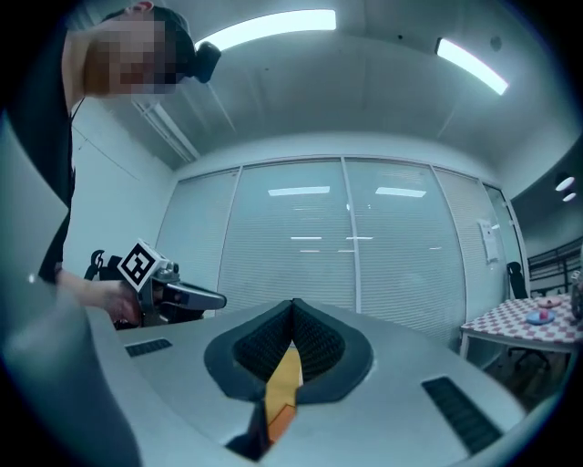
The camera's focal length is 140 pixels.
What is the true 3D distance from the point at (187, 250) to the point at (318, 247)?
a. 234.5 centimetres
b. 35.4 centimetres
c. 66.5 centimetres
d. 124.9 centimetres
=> d. 124.9 centimetres
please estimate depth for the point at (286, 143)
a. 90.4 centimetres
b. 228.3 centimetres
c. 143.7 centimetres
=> c. 143.7 centimetres
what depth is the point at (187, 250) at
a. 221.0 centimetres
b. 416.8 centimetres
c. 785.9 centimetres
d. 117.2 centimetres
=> d. 117.2 centimetres
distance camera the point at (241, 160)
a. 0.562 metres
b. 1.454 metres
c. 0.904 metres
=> b. 1.454 metres
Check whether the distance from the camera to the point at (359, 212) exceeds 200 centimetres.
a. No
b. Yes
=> a. No
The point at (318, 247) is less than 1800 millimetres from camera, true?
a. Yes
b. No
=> a. Yes
